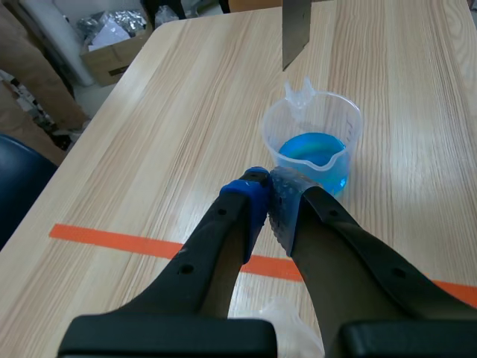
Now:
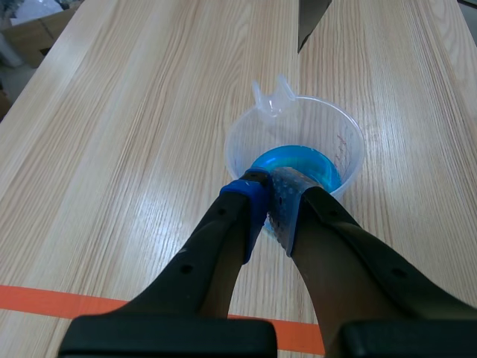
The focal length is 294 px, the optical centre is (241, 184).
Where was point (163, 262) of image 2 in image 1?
hidden
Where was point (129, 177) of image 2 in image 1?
[186, 158]
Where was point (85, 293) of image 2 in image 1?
[151, 237]
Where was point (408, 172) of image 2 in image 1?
[412, 158]
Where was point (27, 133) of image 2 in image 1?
[111, 126]
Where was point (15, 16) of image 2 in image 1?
[92, 43]
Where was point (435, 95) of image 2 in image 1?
[443, 98]
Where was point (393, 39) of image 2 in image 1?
[411, 54]
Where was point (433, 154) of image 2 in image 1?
[435, 145]
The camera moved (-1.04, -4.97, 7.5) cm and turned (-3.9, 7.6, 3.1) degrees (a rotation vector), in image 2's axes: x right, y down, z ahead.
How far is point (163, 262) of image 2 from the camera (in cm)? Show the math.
In image 1: hidden, so can't triangulate
Depth ≈ 25.7 cm
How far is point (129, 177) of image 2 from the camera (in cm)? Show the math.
In image 1: (186, 158)
Lens distortion: small
Without the rotation = (186, 158) rotated by (3.9, -7.6, -3.1) degrees = (142, 141)
Disparity in y = 141 − 177 = -36 px
Pixels from centre = 141 − 184 = -43 px
Depth = (focal length × move down − pixels from centre × move ahead) ÷ disparity = (294 × (-4.97) − (-43) × 7.5) ÷ (-36) = (-1461.18 − (-322.5)) ÷ (-36) = -1138.68 ÷ (-36) = 31.6 cm
